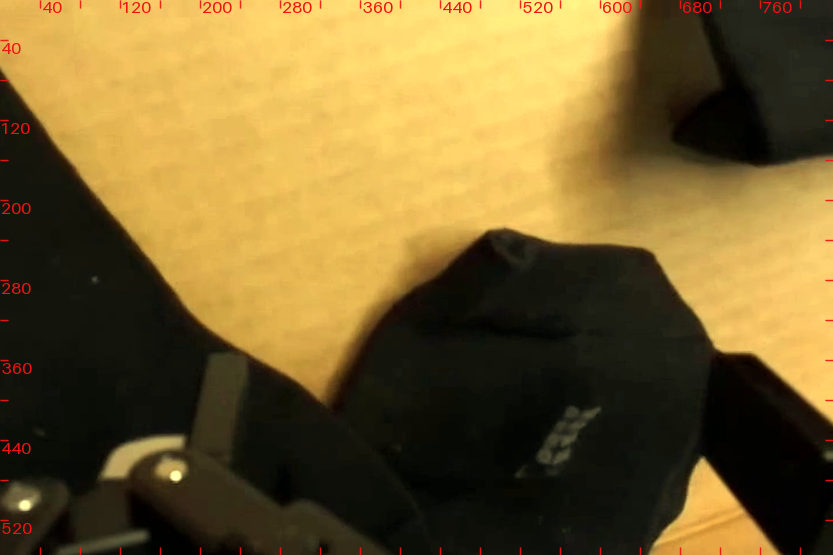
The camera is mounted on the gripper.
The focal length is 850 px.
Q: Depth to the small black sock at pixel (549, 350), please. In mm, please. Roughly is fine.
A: 196
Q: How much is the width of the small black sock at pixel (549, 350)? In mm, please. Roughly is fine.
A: 81
